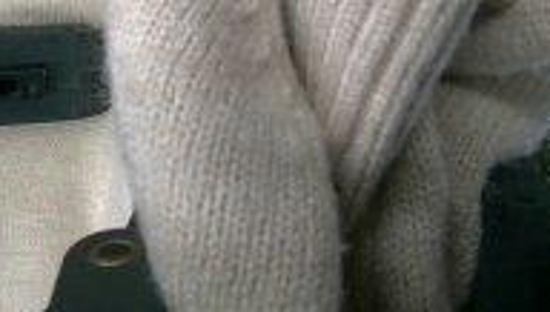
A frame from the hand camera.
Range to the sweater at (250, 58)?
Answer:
approx. 2.6 in
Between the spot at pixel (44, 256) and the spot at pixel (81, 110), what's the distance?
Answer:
approx. 1.8 in
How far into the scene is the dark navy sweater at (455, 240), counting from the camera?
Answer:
This photo doesn't show any dark navy sweater.
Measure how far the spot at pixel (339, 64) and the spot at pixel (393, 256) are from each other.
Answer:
approx. 1.0 in
